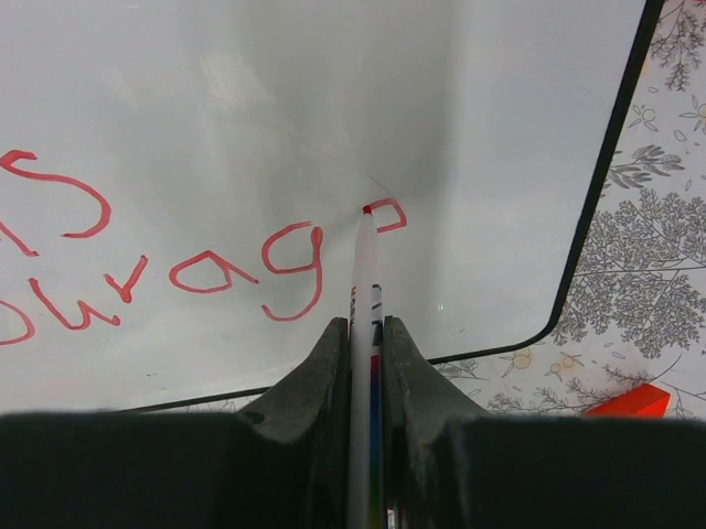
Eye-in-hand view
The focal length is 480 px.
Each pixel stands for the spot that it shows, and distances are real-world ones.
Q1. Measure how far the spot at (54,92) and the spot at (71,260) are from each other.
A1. The distance separating the spot at (54,92) and the spot at (71,260) is roughly 73 mm.

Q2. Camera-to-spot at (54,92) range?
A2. From the lens, the spot at (54,92) is about 139 mm away.

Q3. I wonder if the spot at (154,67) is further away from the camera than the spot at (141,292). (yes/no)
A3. No.

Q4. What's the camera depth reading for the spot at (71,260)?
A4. Looking through the camera, the spot at (71,260) is about 189 mm away.

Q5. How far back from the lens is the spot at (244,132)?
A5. The scene depth at the spot at (244,132) is 155 mm.

